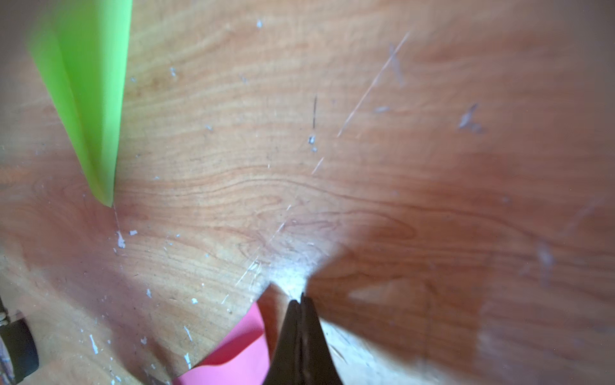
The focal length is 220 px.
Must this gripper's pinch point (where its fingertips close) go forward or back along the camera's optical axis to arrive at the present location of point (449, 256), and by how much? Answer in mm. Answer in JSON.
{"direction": "back", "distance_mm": 22}

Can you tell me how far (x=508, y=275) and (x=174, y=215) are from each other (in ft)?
0.528

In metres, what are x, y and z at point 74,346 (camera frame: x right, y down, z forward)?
(-0.265, 0.171, 0.251)

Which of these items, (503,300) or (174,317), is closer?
(503,300)

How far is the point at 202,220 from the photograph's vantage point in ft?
0.412

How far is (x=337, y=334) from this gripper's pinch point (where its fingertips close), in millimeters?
18

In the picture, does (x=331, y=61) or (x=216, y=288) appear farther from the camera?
(x=216, y=288)

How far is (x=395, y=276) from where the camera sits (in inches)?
3.22

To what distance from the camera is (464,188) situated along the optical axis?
69 mm

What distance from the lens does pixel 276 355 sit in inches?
2.56

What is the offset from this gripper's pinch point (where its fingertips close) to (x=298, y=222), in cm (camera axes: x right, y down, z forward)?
(-0.2, -3.7, 0.2)

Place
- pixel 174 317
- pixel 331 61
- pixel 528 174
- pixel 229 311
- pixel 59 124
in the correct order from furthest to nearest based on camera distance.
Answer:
pixel 59 124
pixel 174 317
pixel 229 311
pixel 331 61
pixel 528 174

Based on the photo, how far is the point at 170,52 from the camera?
0.119 m

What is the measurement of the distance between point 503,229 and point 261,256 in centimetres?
9.5

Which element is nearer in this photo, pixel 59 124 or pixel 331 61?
pixel 331 61

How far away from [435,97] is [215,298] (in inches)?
5.66

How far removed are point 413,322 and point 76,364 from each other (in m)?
0.390

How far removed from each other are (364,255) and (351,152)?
3.8 cm

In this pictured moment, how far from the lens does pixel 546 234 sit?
62 millimetres

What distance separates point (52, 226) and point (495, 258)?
366 millimetres

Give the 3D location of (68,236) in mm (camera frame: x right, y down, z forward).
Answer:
(-233, 44, 215)

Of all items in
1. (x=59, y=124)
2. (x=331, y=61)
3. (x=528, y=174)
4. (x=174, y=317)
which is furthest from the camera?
(x=59, y=124)

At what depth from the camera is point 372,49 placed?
0.075 metres

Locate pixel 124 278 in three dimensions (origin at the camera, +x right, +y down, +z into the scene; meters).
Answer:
(-0.145, 0.068, 0.176)

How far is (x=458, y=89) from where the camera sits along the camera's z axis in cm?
6.6

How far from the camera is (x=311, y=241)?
96 millimetres

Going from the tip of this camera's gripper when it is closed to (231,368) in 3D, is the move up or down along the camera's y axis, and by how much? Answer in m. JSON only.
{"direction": "down", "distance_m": 0.049}
